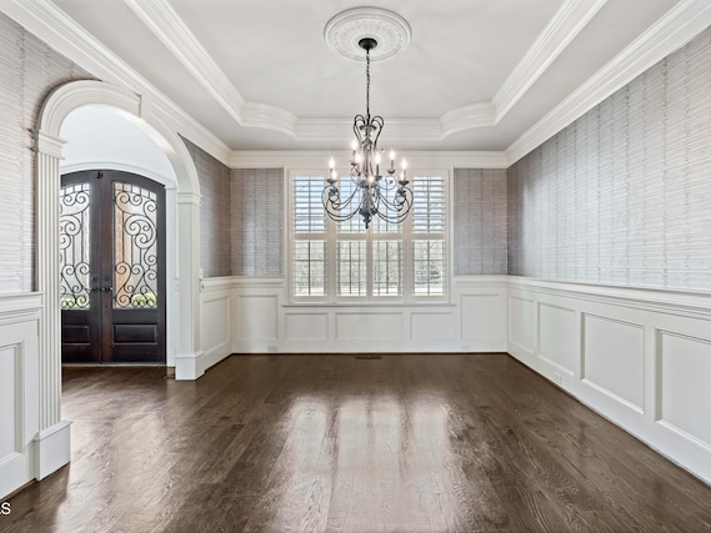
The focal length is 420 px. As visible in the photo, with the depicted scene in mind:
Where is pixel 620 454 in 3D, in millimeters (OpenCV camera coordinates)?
(1768, 1258, 2774)

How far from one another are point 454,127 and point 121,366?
16.7 feet

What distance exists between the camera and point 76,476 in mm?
2624

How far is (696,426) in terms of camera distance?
2517 millimetres

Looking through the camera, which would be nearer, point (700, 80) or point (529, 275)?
point (700, 80)

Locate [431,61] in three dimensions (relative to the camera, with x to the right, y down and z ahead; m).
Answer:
(0.67, -1.80, 3.72)

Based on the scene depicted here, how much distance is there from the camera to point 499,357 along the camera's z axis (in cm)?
565

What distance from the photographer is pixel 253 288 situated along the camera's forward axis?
597 centimetres

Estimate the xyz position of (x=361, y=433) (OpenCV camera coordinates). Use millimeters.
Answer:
(50, 1250, 3174)

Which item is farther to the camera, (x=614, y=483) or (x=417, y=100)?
(x=417, y=100)

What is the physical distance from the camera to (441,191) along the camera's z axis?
235 inches

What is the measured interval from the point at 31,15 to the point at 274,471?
3.04m

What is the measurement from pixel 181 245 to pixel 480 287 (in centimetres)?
389

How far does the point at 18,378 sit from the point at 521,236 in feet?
17.0

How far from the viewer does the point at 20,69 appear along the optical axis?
2.51 metres

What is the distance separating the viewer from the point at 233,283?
233 inches

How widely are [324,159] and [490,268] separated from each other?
280cm

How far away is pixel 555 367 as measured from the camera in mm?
4402

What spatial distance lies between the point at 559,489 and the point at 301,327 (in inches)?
162

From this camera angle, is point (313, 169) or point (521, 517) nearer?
point (521, 517)

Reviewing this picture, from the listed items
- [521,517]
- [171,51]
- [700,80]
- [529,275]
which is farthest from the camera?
[529,275]

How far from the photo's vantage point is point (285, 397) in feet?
13.3

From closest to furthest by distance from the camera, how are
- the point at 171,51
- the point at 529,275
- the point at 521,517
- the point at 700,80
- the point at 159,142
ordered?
the point at 521,517 < the point at 700,80 < the point at 171,51 < the point at 159,142 < the point at 529,275
